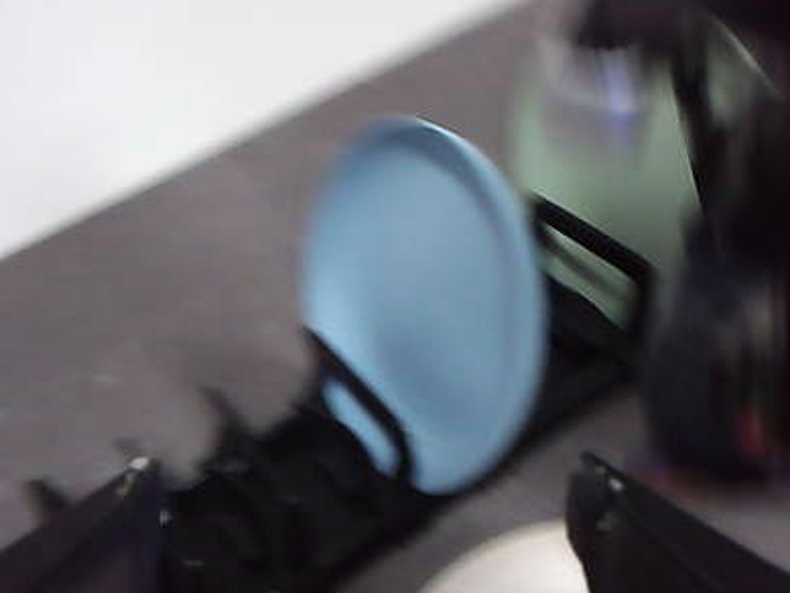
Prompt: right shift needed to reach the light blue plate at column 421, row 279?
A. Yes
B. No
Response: A

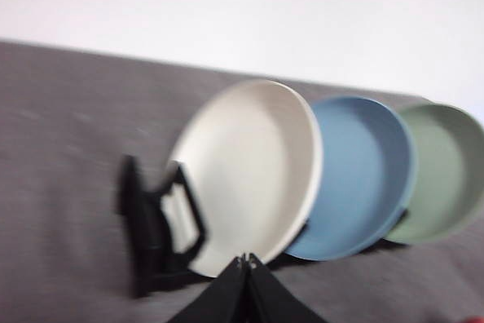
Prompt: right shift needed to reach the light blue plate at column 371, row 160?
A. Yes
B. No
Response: A

